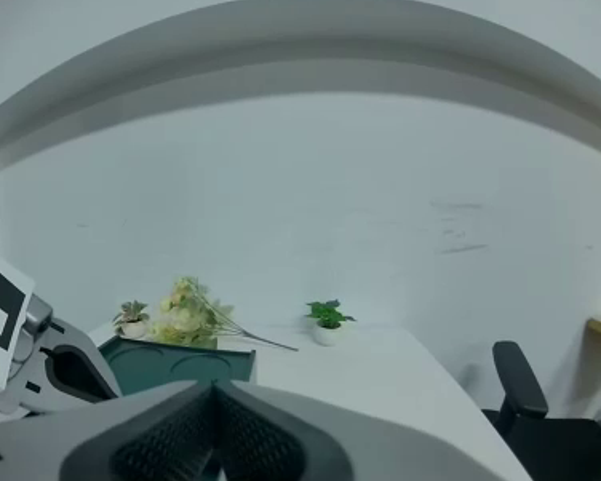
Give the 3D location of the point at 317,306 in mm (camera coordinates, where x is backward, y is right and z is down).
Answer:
(-540, 41, 144)

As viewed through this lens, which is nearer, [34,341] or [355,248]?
[34,341]

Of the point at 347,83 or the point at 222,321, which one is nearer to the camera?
the point at 222,321

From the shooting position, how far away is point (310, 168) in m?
0.568

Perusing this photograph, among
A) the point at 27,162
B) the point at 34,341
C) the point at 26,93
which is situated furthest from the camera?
the point at 27,162

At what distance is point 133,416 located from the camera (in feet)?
0.178

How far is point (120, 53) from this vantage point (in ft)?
1.377

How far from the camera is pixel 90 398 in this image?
12.7 centimetres

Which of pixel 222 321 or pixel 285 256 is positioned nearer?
pixel 222 321

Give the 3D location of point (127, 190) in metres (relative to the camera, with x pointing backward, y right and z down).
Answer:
(-0.541, -0.460, -0.150)

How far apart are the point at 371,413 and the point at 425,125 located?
0.616 meters

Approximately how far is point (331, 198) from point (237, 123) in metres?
0.287

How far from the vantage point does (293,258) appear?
577 millimetres

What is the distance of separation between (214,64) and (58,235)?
726 millimetres

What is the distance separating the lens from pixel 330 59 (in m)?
0.555

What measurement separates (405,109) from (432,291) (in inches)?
17.32

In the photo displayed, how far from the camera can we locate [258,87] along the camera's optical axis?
548 millimetres

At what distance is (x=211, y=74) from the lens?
53.8 cm

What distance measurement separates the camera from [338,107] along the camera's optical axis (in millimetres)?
563

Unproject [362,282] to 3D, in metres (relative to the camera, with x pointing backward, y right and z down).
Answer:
(-0.590, 0.148, 0.096)

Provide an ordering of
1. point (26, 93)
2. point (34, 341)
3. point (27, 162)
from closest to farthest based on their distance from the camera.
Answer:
point (34, 341)
point (26, 93)
point (27, 162)

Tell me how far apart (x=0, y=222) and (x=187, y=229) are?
929mm

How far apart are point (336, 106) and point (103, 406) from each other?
25.74 inches
